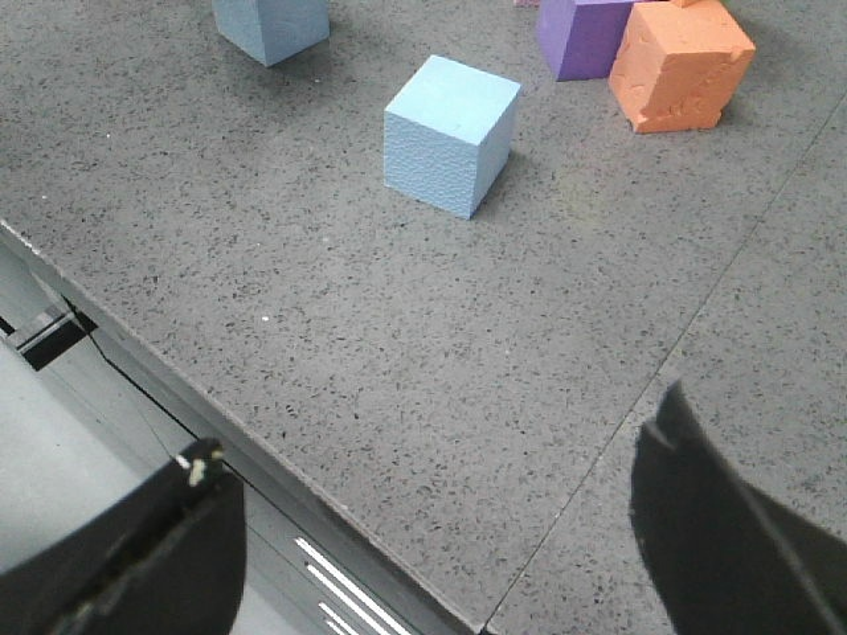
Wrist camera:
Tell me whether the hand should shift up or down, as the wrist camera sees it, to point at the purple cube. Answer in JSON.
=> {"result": "up"}
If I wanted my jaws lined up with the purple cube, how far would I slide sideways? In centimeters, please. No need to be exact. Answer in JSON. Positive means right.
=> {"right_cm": 11}
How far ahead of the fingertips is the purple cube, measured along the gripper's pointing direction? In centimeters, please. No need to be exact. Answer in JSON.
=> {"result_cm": 39}
